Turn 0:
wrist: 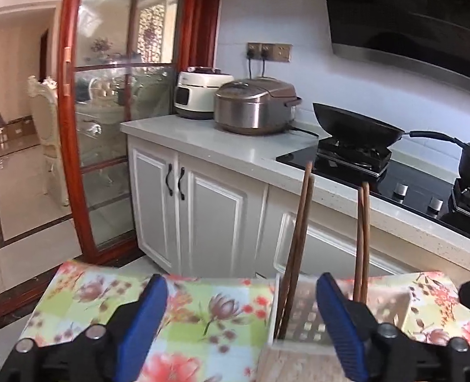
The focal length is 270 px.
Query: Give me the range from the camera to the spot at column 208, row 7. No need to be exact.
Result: About 50 inches.
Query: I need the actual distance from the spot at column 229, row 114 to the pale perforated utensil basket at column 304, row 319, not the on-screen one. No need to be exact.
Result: The distance is about 33 inches.
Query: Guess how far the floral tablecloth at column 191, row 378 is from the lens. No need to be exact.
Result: Roughly 10 inches.
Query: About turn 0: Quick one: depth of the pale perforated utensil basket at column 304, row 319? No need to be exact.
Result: The camera is 10 inches from the pale perforated utensil basket at column 304, row 319.
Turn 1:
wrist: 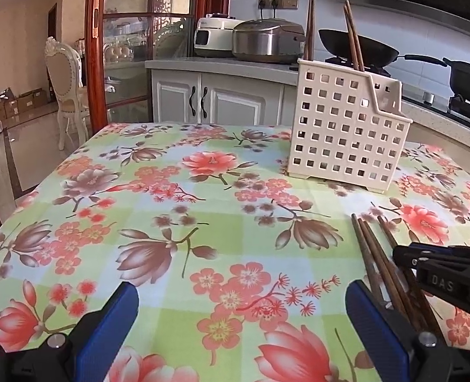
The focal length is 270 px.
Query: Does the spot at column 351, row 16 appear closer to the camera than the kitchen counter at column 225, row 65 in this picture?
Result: yes
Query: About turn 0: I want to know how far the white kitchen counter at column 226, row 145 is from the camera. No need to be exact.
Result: The camera is 33 inches from the white kitchen counter at column 226, row 145.
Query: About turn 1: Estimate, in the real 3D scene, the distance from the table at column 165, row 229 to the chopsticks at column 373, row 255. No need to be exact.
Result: Just about 8 inches.
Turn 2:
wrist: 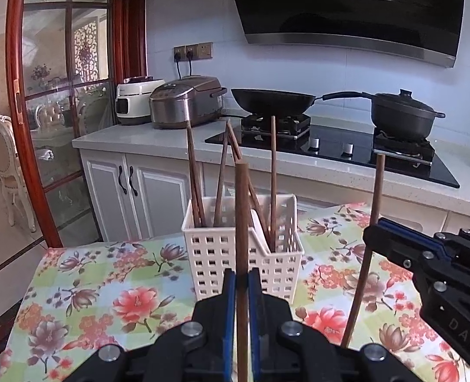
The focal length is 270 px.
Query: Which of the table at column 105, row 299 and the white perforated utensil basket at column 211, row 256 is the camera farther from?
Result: I think the table.
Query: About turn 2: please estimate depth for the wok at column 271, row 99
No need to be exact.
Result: It's 33 inches away.
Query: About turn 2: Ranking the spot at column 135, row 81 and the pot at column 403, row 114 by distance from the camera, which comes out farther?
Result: Probably the spot at column 135, row 81.
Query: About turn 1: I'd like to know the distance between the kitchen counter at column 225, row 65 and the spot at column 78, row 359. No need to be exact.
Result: About 38 inches.
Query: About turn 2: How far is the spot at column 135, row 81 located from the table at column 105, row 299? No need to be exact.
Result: Close to 48 inches.
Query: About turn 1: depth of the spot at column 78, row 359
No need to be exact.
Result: It's about 2 inches away.
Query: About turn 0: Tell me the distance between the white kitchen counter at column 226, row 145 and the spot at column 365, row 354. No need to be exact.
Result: Straight line: 32 inches.
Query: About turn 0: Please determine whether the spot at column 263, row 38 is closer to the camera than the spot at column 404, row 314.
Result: no
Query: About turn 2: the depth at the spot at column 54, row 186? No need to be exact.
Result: Estimated at 49 inches.
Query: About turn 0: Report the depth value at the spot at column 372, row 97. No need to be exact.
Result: Approximately 38 inches.
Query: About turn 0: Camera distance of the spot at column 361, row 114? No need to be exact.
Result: Somewhere near 40 inches.
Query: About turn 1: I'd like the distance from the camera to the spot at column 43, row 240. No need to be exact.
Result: Looks like 8 inches.
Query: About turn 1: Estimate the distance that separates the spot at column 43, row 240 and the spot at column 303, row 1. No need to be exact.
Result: Roughly 58 inches.
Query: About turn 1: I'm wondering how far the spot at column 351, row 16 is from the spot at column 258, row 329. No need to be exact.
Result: 15 inches
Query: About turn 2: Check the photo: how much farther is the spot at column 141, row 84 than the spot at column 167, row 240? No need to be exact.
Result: By about 27 inches.
